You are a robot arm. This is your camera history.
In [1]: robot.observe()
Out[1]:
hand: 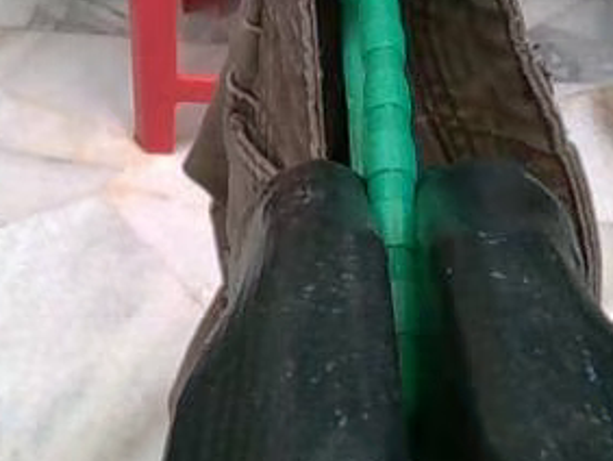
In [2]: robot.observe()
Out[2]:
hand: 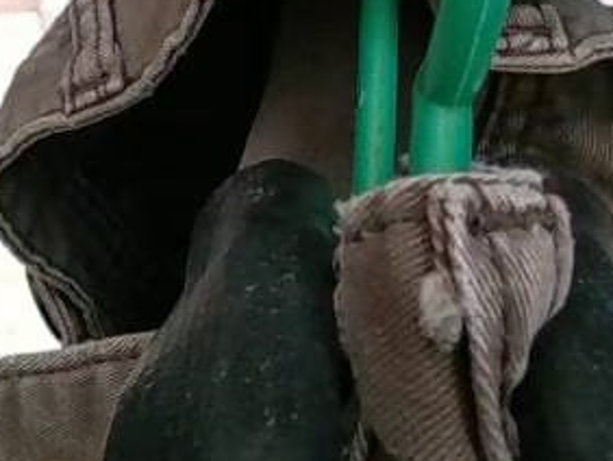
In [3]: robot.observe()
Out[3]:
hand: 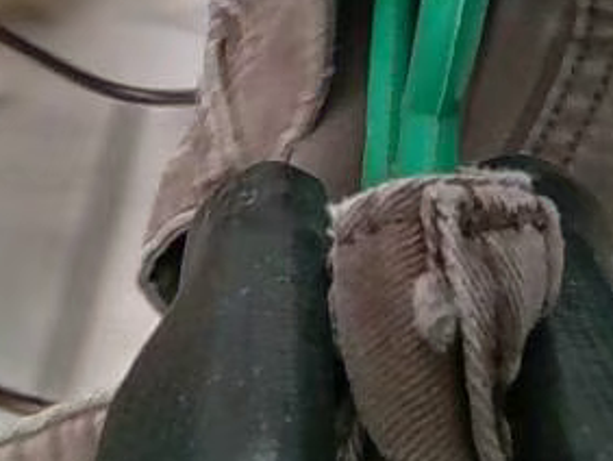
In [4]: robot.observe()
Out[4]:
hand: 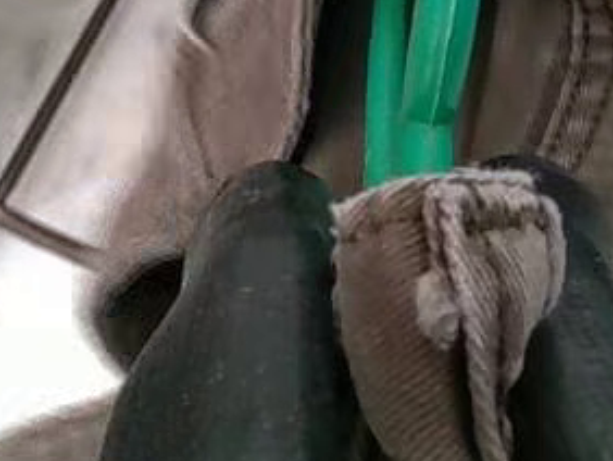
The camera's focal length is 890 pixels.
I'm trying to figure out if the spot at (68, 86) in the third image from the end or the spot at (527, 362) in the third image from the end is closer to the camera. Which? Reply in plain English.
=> It looks like the spot at (527, 362) in the third image from the end is nearer.
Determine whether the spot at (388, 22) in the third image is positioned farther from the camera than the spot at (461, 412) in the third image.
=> yes
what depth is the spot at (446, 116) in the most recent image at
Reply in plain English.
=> That's 0.096 m.
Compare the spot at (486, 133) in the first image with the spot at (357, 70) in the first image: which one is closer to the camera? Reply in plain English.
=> It looks like the spot at (357, 70) in the first image is nearer.
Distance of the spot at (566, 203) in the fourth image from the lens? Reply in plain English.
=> Depth: 0.077 m.
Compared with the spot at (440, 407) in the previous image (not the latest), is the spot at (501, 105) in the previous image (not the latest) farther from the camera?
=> yes
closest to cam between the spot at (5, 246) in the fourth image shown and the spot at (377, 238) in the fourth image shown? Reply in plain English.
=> Pretty sure it's the spot at (377, 238) in the fourth image shown.
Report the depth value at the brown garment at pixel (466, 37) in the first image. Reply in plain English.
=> The depth is 0.148 m.
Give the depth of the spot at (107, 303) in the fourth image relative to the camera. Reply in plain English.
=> Depth: 0.129 m.
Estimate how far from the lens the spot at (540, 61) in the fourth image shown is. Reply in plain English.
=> Depth: 0.116 m.
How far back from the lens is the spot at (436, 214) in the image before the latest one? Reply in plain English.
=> That's 0.061 m.
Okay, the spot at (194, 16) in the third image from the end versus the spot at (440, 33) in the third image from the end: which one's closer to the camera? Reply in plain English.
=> Closer: the spot at (440, 33) in the third image from the end
